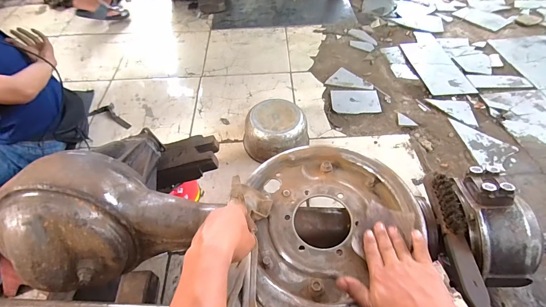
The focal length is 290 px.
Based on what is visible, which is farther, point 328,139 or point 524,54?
point 524,54

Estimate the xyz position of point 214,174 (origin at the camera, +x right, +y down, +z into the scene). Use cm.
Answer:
(-19.4, 6.9, 95.8)

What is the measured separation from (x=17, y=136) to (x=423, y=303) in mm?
1101

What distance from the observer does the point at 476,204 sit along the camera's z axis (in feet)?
1.469

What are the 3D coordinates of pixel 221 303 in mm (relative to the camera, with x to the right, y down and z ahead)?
(-53, 153, 296)

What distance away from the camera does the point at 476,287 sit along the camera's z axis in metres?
0.404

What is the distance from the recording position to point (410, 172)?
3.121 feet

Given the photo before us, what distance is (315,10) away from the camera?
163.0cm

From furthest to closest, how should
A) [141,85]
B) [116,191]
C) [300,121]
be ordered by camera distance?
[141,85], [300,121], [116,191]

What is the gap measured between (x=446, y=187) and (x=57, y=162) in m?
0.639

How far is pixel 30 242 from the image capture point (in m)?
0.429

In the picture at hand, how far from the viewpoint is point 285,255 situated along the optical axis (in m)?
0.451

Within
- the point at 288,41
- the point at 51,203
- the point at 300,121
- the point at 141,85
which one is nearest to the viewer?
the point at 51,203

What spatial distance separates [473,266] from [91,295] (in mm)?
711

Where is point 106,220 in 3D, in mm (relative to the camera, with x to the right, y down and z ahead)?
(-269, 108, 468)

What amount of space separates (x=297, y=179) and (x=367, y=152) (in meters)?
0.563

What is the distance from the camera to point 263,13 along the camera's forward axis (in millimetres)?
1593

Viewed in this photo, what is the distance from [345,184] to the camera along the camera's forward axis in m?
0.510

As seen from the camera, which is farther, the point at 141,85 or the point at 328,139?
the point at 141,85

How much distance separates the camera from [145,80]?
1.285m

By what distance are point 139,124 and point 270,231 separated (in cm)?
85.1

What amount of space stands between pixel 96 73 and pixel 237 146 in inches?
31.39

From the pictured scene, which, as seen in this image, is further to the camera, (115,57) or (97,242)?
(115,57)
